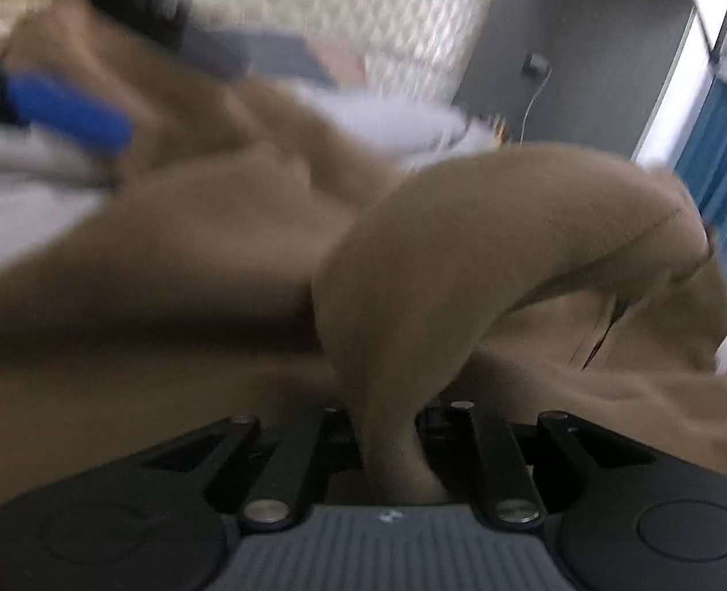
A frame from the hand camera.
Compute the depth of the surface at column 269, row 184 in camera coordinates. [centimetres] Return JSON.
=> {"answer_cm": 24.2}
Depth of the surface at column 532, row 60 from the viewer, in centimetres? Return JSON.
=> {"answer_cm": 128.5}
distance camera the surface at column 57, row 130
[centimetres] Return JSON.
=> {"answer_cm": 13.0}
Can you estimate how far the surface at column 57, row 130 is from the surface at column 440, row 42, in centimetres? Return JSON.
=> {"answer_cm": 112.6}
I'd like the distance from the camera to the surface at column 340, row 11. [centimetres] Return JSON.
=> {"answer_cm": 78.9}
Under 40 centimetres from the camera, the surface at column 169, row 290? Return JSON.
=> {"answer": true}
